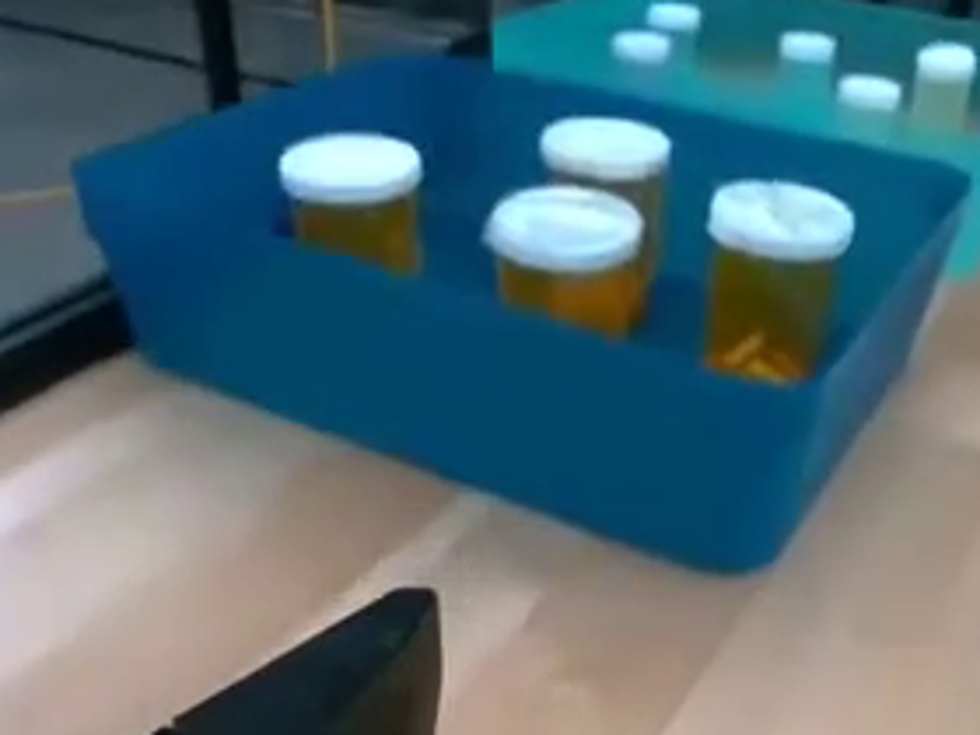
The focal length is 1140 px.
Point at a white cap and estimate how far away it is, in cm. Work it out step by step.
Pixel: (771, 218)
Endpoints: (712, 222), (852, 222)
Size in pixels = 852 − 712 = 140 px
Physical size ≈ 4.5 cm
Distance = focal length × physical size / size in pixels = 1140 × 4.5 / 140 = 36.6 cm
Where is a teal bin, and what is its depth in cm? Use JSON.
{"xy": [554, 40], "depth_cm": 56.0}
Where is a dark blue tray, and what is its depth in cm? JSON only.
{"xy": [670, 456], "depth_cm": 29.6}
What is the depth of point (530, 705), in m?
0.273
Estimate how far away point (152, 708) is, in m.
0.265
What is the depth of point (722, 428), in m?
0.282
